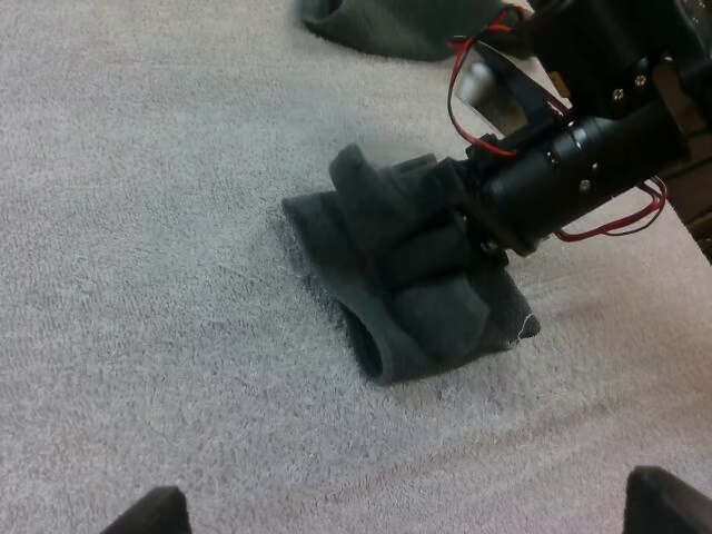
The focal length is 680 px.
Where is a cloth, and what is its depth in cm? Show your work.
Position in the image: (421, 327)
Opposite edges: (343, 149), (461, 365)
Span in the image = sqrt((461 - 343)**2 + (365 - 149)**2) = 246 px
Real span ~ 14.4 cm
Depth = focal length * real span / span in the image = 680 * 14.4 / 246 = 39.8 cm
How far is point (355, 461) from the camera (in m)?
0.343
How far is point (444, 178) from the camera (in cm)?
34.4
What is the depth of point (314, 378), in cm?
36.1
